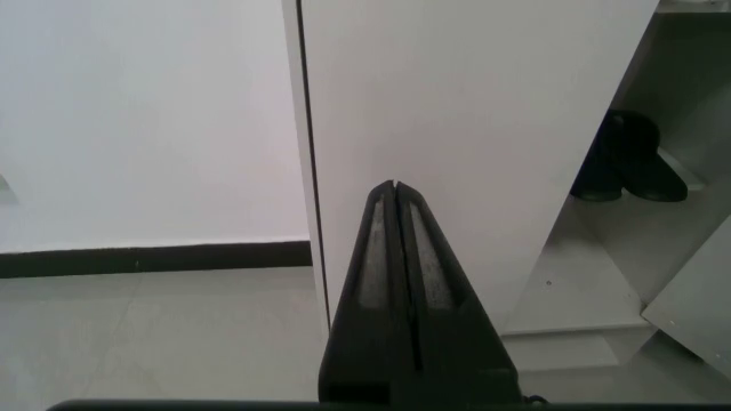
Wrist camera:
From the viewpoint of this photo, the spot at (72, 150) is 57 cm away.
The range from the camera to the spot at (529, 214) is 35 cm.
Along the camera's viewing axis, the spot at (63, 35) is 47 cm out.
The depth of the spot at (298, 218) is 68 cm.
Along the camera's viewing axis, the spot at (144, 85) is 52 cm out.
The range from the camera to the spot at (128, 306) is 69 cm.
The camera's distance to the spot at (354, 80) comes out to 25 cm.
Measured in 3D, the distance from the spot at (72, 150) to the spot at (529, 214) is 65 cm.
